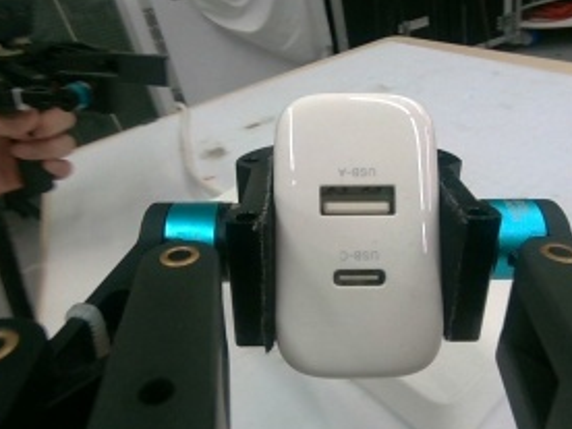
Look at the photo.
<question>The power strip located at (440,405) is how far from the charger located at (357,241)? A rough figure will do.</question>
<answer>10 cm.</answer>
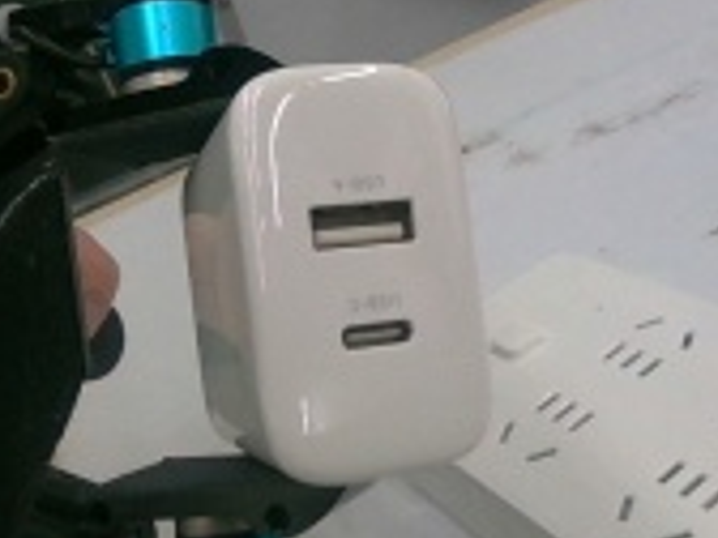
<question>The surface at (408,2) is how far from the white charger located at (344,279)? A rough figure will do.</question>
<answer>183 cm.</answer>
